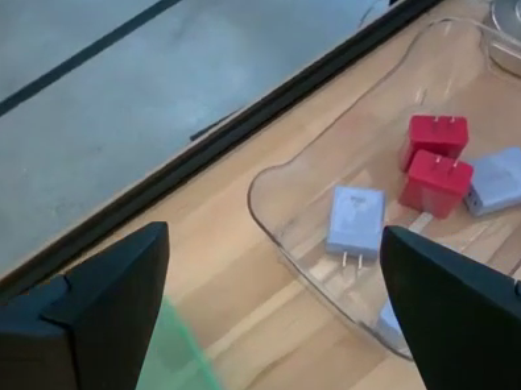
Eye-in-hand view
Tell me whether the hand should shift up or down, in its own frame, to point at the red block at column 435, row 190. down
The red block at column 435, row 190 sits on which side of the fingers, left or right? right
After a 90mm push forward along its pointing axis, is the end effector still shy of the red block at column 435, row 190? yes
